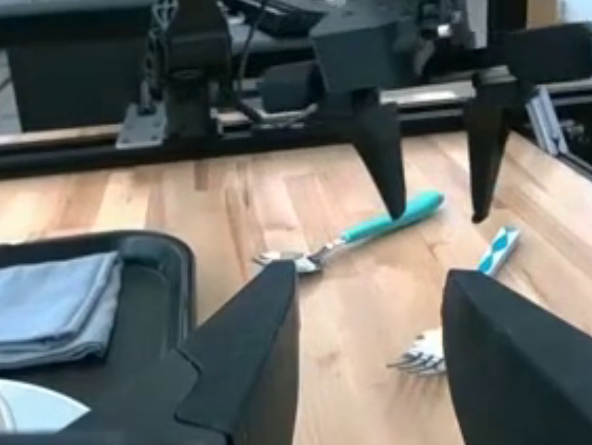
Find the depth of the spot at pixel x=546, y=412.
Roughly 7.0cm
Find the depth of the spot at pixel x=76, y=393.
Roughly 38.8cm
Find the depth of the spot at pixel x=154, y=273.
Roughly 50.8cm
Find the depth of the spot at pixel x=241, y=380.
Roughly 7.0cm
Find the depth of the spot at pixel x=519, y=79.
Roughly 32.4cm
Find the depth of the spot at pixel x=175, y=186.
Roughly 66.8cm
